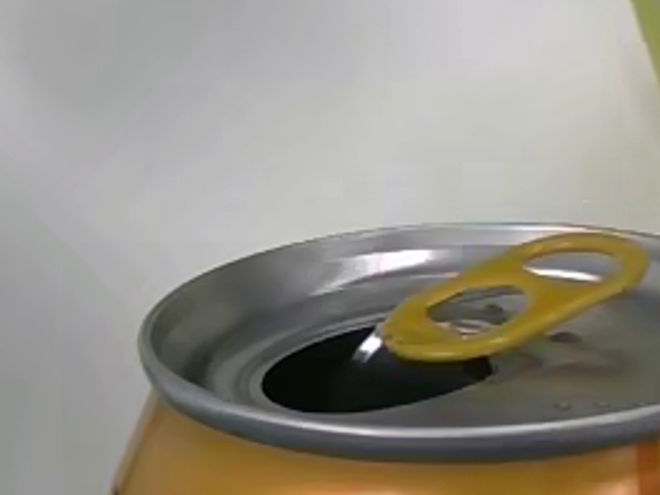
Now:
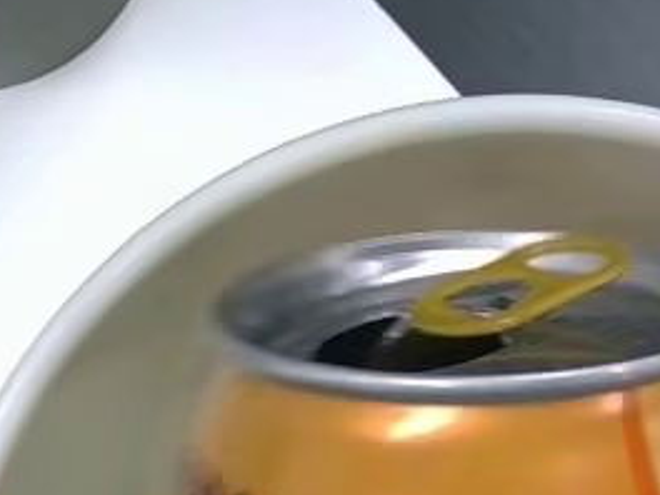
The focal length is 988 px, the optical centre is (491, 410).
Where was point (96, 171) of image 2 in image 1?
out of view
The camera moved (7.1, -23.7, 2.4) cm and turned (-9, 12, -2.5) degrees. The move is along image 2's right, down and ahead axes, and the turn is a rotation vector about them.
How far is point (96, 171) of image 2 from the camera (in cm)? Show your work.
In image 1: out of view, so can't triangulate
Depth by eye ≈ 39.4 cm
